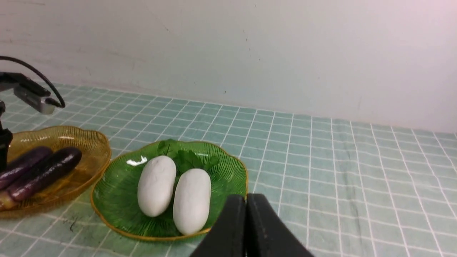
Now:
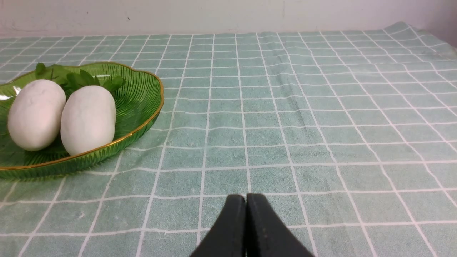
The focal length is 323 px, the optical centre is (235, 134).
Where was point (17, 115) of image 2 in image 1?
[146, 189]
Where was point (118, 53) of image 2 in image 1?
[213, 124]
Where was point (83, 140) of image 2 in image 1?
[188, 221]
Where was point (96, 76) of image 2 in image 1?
[198, 154]
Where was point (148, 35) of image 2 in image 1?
[238, 107]
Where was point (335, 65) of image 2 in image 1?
[400, 172]
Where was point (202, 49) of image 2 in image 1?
[281, 130]
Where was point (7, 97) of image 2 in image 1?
[136, 163]
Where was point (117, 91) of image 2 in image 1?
[212, 168]
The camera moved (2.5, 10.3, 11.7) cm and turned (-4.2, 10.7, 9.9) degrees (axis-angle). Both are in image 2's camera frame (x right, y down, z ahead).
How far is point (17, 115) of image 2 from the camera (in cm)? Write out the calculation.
Match in image 1: (146, 189)
Lens distortion: small
Corrected for the turn = (146, 189) rotated by (4.2, -10.7, -9.9) degrees = (88, 189)
Disparity in y = 189 - 115 = 74 px
Pixels from centre = 189 - 134 = 55 px
Depth = (focal length * move down - pixels from centre * move ahead) / disparity = (323 * 10.3 - 55 * 11.7) / 74 = (3326.9 - 643.5) / 74 = 2683.4 / 74 = 36.3 cm
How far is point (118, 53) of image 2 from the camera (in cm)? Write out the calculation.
Match in image 1: (213, 124)
Lens distortion: small
Corrected for the turn = (213, 124) rotated by (4.2, -10.7, -9.9) degrees = (147, 109)
Disparity in y = 109 - 53 = 56 px
Pixels from centre = 109 - 134 = -25 px
Depth = (focal length * move down - pixels from centre * move ahead) / disparity = (323 * 10.3 - (-25) * 11.7) / 56 = (3326.9 - (-292.5)) / 56 = 3619.4 / 56 = 64.6 cm
